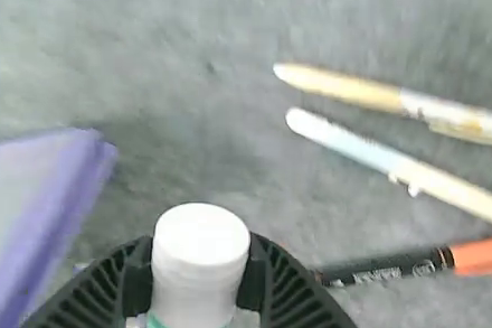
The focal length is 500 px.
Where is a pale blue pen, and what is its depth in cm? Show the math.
Pixel: (416, 175)
Edge pixels: (408, 191), (421, 162)
Size in pixels = √((421 − 408)² + (191 − 162)²) = 32 px
Real size ≈ 1.8 cm
Distance = focal length × real size ÷ size in pixels = 500 × 1.8 ÷ 32 = 28.1 cm
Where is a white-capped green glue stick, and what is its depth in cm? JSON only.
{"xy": [196, 259], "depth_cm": 11.4}
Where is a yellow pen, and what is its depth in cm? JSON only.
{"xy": [407, 103], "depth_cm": 26.7}
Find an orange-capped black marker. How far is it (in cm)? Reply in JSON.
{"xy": [428, 261], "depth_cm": 26.9}
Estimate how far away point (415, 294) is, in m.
0.270
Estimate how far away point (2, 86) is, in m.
0.303
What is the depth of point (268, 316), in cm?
10.2
